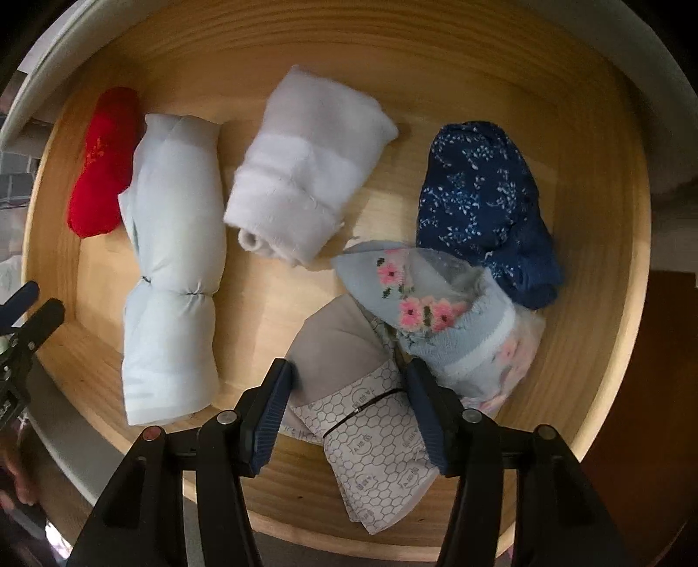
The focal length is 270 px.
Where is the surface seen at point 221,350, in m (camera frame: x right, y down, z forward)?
(-0.094, 0.043, 0.187)

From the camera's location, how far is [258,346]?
0.184 meters

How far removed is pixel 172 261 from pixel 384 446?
148mm

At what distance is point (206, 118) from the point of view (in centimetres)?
17.3

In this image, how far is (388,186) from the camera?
0.535 ft

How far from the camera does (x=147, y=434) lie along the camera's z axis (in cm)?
6.0

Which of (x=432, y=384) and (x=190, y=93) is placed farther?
(x=190, y=93)

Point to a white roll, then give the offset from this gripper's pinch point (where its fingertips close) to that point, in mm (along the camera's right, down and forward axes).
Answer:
(305, 170), offset (-20, -97, -8)

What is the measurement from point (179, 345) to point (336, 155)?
0.142m

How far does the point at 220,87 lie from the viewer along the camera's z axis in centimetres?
16.0

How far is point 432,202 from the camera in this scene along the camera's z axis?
125mm

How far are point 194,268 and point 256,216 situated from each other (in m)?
0.053

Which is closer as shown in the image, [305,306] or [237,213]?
[237,213]

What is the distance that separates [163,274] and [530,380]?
222mm

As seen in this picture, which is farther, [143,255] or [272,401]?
[143,255]

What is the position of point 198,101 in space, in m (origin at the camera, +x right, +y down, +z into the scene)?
(-0.135, -0.177, 0.172)

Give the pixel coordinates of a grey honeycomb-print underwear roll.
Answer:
[349, 362]

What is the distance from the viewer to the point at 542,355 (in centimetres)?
11.3

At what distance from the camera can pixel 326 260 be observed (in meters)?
0.174
